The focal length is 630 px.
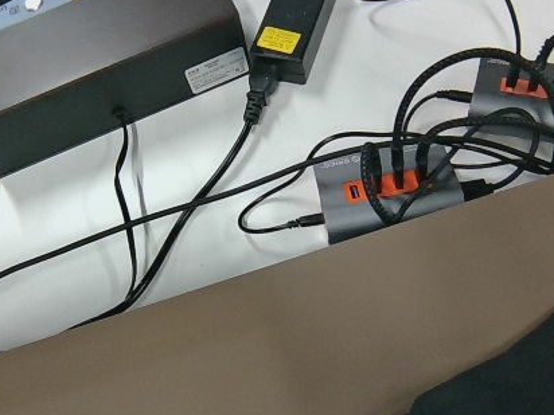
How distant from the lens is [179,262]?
44.8cm

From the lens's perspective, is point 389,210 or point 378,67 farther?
point 378,67

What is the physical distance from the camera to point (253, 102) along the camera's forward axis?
0.48 meters

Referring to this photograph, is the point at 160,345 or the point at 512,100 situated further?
the point at 512,100

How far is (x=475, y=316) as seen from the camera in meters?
0.33

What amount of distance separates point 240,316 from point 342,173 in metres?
0.14

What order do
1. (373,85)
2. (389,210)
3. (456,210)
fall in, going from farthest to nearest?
(373,85)
(389,210)
(456,210)

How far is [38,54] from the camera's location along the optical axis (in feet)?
1.54

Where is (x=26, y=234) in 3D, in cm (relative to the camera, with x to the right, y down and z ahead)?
(-19.3, 2.1, 47.8)

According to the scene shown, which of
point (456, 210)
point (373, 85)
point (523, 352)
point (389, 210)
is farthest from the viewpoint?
point (373, 85)

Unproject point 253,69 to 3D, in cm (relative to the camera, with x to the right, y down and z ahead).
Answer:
(-1.9, -10.9, 50.0)

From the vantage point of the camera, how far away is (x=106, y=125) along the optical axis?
50.5 centimetres

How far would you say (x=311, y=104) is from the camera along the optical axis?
19.66 inches

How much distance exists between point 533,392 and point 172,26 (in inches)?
13.46

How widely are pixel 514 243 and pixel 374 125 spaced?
167 millimetres

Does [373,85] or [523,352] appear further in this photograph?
[373,85]

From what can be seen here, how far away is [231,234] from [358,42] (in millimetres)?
197

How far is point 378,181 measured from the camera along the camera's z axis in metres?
0.41

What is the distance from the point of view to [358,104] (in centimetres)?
49.3

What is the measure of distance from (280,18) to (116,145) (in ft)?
0.55

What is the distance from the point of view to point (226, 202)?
46.9 centimetres

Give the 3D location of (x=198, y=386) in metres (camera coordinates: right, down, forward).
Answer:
(-0.042, 0.096, 0.333)

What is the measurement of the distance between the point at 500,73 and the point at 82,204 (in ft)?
1.08
